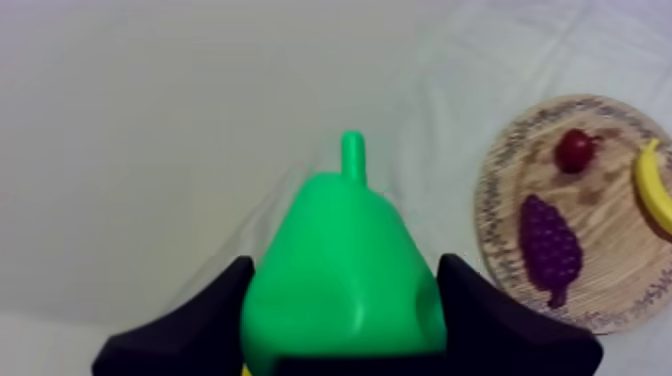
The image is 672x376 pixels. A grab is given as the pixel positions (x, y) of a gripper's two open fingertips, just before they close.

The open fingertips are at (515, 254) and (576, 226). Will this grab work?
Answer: Yes

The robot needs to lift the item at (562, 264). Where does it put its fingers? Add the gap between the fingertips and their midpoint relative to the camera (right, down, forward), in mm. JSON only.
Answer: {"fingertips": [[516, 257], [575, 226]], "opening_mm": 86, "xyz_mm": [261, 63, 425]}

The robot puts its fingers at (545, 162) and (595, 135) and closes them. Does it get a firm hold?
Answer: Yes

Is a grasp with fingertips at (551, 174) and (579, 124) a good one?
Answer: Yes

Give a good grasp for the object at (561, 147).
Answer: [[550, 145], [597, 164]]

